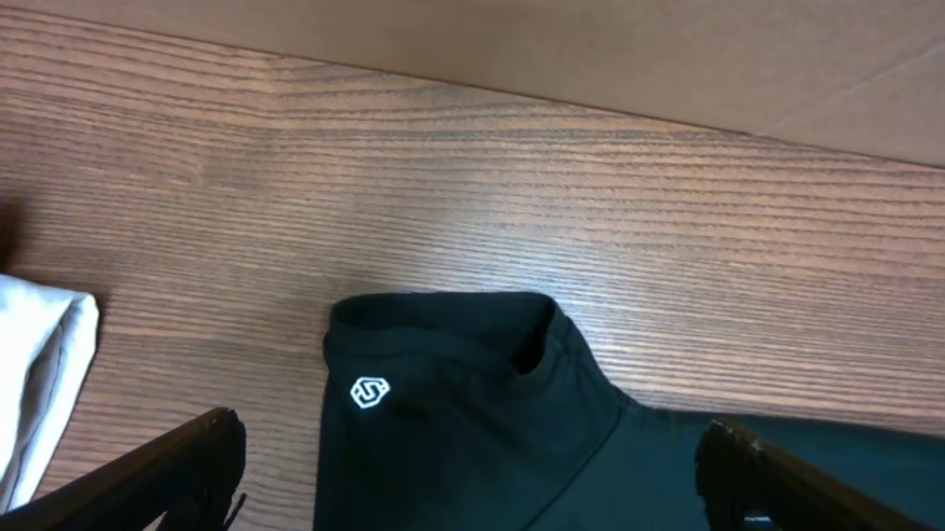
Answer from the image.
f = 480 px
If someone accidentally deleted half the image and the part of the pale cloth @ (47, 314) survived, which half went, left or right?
right
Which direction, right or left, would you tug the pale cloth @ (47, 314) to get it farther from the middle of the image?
left
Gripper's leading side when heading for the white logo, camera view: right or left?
left
